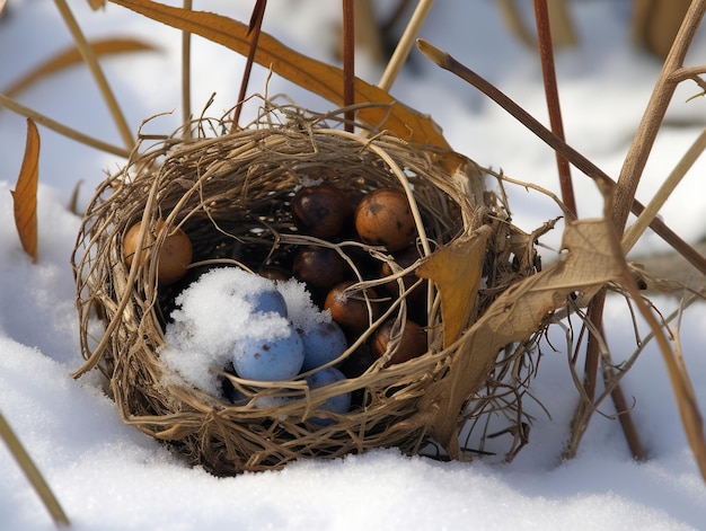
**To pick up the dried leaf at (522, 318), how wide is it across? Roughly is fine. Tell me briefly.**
I'd put it at 3 cm.

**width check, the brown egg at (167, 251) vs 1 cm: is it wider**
yep

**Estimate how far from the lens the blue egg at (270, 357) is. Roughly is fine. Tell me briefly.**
34 cm or so.

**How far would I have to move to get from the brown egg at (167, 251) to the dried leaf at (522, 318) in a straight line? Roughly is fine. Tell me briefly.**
About 11 cm, straight-line.

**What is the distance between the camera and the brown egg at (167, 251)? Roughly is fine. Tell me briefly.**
Roughly 37 cm from the viewpoint.

